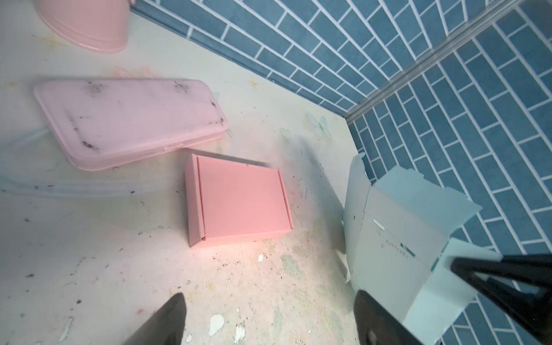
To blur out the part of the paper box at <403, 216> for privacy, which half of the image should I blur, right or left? right
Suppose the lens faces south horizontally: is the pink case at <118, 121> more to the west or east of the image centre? east
